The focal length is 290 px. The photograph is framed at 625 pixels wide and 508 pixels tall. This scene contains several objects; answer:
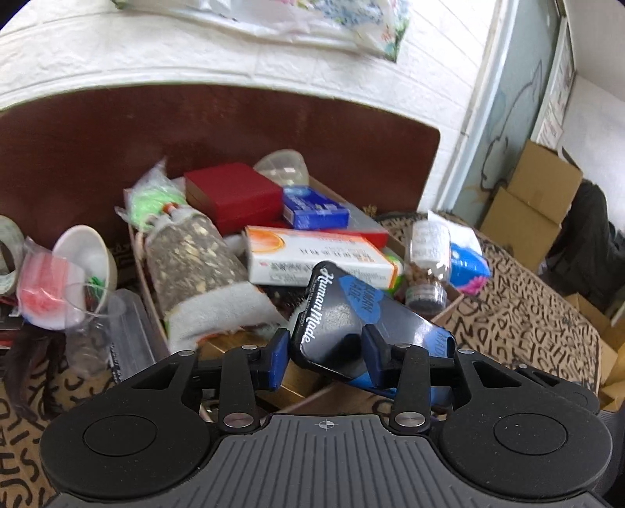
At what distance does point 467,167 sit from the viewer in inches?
33.43

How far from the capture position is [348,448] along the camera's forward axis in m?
0.052

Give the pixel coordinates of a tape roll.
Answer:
(12, 247)

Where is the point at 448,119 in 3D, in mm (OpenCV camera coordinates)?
(349, -408, 694)

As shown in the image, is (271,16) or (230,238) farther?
(271,16)

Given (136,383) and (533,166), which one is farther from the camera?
(533,166)

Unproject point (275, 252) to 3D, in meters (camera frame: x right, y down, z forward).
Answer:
(-0.034, -0.009, 0.204)

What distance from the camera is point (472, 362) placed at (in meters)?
0.086

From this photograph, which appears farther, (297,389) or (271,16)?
(271,16)

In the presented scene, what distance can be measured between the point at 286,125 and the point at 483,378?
0.401m

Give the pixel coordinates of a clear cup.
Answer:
(90, 324)

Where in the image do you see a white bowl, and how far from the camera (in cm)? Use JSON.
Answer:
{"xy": [86, 250], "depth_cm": 26.9}

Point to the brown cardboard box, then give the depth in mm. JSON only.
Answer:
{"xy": [304, 383], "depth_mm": 175}

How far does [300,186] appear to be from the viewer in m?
0.352

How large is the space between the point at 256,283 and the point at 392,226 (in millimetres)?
466

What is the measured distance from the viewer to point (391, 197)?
64.4 centimetres

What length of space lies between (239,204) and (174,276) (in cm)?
8.8

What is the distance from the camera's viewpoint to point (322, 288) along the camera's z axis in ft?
0.566

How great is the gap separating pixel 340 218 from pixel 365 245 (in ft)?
0.142

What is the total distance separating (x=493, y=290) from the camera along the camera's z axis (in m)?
0.533

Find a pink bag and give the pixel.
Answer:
[43,289]

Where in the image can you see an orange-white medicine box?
[313, 254]

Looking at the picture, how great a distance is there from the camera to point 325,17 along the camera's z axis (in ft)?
0.984
